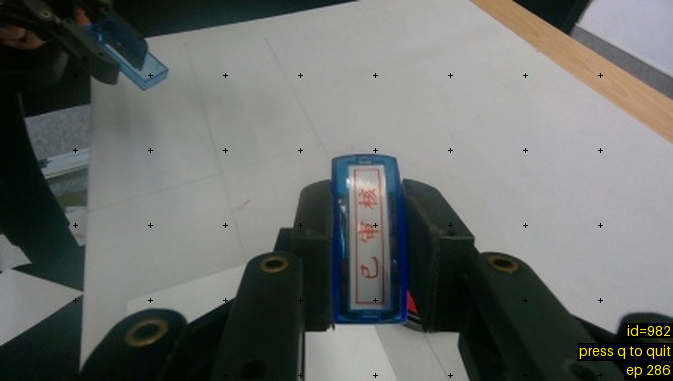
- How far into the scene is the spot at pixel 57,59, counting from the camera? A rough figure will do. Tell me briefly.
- Roughly 29 centimetres from the viewpoint.
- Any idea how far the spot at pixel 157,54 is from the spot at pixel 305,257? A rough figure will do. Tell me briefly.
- That's roughly 42 centimetres.
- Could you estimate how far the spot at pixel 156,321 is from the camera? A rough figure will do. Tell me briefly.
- Around 6 centimetres.
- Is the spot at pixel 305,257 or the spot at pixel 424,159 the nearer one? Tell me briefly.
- The spot at pixel 305,257 is closest.
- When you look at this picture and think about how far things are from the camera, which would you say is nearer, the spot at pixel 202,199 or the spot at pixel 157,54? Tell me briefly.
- The spot at pixel 202,199 is closest.
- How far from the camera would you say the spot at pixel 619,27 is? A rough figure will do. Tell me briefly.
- Roughly 141 centimetres from the viewpoint.
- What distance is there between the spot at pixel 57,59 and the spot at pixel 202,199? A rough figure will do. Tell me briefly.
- It comes to 18 centimetres.
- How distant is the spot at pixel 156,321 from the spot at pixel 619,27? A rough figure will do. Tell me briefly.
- Straight line: 194 centimetres.
